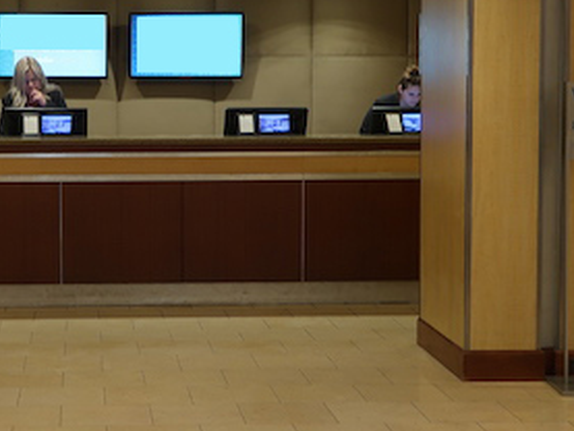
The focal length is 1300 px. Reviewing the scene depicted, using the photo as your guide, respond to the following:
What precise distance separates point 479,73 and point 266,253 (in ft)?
9.71

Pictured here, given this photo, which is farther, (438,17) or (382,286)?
(382,286)

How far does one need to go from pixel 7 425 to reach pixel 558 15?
3.62 meters

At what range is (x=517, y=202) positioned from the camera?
23.8 ft

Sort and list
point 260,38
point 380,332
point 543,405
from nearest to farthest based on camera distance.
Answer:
point 543,405
point 380,332
point 260,38

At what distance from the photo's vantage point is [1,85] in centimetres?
1368

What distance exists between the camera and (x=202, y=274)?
9.59m

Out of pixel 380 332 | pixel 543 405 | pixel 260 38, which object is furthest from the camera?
pixel 260 38

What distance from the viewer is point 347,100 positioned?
14283 mm

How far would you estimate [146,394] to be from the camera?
6.94 m

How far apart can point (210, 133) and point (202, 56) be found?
90 cm

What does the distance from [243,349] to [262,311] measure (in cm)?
130

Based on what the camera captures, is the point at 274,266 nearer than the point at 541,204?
No

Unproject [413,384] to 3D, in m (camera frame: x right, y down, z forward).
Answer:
(0.68, 0.92, 7.30)

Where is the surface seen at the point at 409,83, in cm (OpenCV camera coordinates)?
(101, -110, 1102)

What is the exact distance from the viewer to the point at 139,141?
9402mm

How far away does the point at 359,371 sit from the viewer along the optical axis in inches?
298

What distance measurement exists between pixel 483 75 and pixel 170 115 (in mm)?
7251

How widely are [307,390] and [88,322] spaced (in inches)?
92.3

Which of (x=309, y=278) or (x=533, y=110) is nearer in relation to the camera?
(x=533, y=110)

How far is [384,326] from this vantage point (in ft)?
29.3

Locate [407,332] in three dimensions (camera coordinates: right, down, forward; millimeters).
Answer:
(779, 765, 8742)

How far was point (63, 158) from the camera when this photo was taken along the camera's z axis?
9322 millimetres
